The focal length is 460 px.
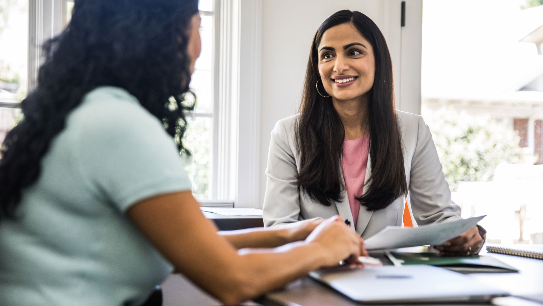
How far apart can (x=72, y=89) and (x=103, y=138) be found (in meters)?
0.13

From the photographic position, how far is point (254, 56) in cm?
245

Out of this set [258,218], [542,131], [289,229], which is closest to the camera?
[289,229]

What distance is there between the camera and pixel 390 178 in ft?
4.74

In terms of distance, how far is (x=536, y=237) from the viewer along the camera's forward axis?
3.25m

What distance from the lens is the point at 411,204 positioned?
5.28 feet

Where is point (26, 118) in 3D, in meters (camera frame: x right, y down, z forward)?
(-0.37, -0.05, 0.68)

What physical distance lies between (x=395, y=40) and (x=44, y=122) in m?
2.40

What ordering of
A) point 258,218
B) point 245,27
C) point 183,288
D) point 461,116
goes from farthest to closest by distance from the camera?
point 461,116 > point 245,27 > point 258,218 > point 183,288

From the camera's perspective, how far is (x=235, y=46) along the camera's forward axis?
2.48 metres

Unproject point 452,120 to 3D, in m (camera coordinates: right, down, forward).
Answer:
(1.58, -0.28, 3.97)

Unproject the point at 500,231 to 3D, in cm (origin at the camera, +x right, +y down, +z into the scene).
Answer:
(171, 58, 340)

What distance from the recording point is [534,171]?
318 cm

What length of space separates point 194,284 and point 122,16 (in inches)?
16.7

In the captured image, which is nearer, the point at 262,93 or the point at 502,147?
the point at 262,93

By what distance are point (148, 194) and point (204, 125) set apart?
204cm

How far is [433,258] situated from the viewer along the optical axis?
101 centimetres

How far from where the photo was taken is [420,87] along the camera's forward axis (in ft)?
9.04

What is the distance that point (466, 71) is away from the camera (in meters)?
3.39

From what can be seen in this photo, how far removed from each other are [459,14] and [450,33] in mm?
136

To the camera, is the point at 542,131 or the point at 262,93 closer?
the point at 262,93

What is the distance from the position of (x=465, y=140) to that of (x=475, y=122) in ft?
0.56
